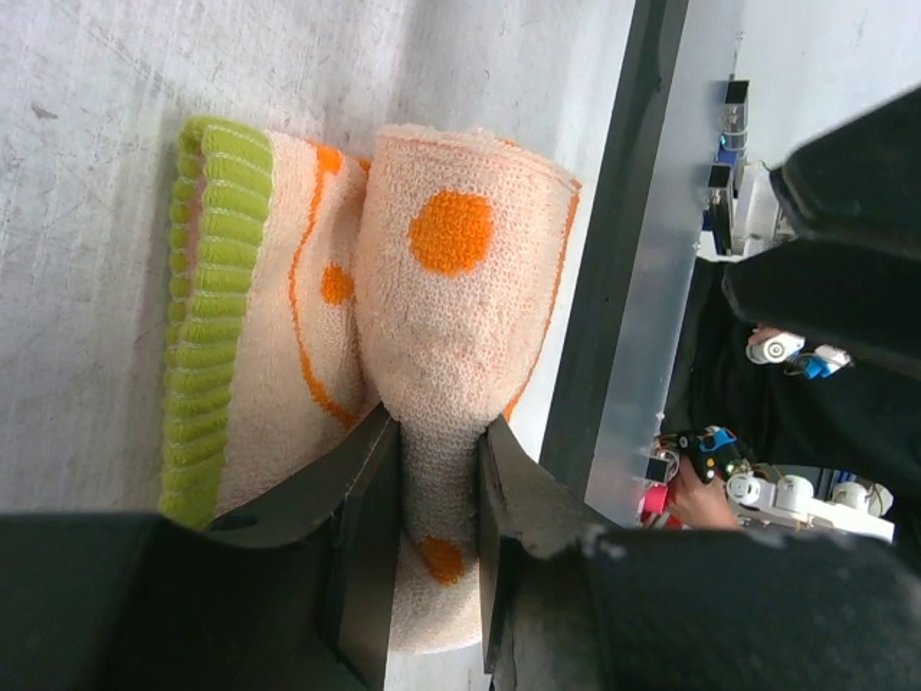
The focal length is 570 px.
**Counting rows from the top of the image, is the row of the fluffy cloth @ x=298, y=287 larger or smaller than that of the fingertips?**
smaller

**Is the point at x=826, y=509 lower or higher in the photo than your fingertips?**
lower

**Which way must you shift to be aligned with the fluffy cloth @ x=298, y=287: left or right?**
left

